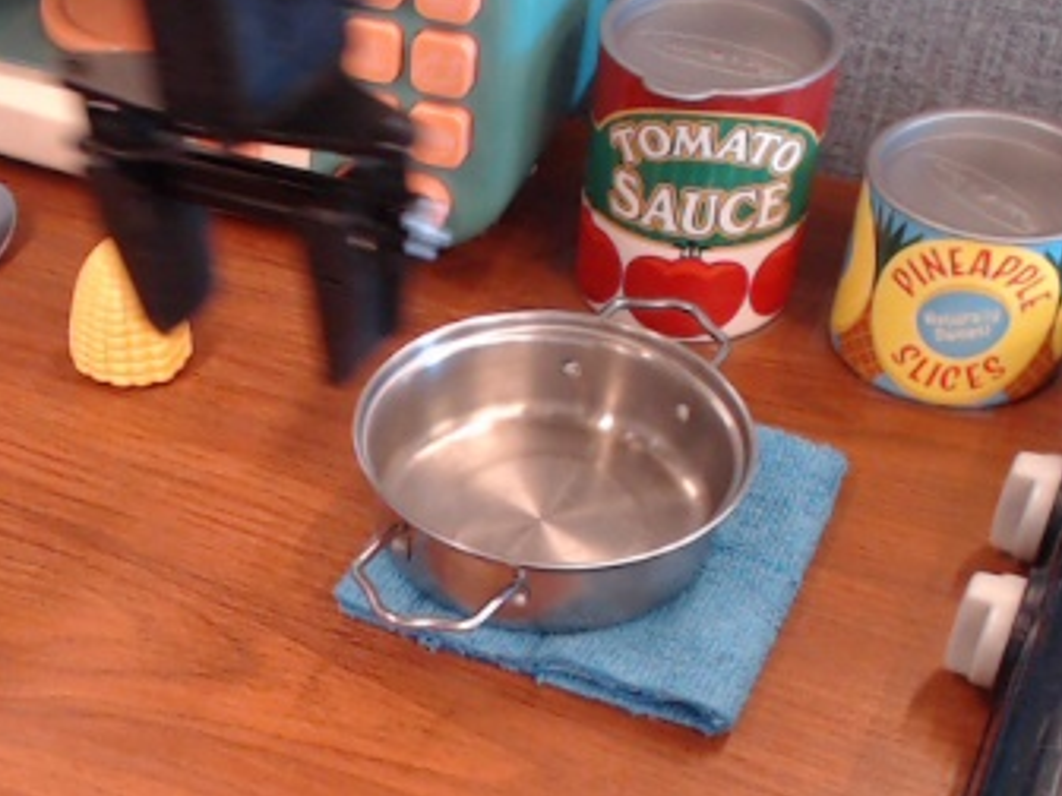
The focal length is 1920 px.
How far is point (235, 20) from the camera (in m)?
0.420
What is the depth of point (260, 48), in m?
0.430
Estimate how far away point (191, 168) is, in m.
0.463
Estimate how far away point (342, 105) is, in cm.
43.6
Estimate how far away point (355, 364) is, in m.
0.462
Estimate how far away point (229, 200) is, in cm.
46.2
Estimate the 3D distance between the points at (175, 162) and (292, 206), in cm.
3.5
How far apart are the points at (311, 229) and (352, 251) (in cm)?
1.1
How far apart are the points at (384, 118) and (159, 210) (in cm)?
7.7
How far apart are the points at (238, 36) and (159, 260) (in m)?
0.078
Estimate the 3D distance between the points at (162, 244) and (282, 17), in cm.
7.4
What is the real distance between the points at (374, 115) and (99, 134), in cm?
7.9
